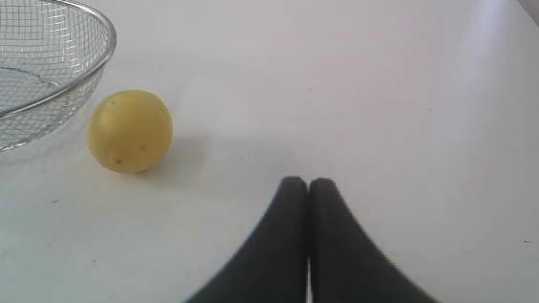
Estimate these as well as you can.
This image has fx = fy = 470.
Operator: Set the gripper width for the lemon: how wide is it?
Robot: Side to side, the width of the lemon is about 2.3 inches.
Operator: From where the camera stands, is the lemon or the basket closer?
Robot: Between the lemon and the basket, the lens is nearest to the lemon.
